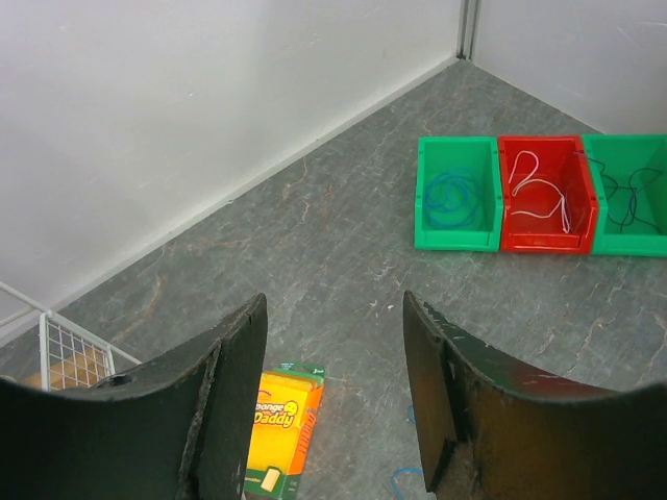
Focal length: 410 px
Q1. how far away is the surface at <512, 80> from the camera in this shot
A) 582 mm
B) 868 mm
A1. B

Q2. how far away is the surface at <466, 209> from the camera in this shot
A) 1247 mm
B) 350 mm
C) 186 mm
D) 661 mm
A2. D

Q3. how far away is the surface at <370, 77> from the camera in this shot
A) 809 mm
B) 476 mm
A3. A

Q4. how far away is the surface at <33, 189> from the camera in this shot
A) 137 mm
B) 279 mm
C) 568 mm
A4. C

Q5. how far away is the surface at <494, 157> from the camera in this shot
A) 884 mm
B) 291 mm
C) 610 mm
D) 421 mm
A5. C

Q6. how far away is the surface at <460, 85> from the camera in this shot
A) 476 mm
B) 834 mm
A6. B

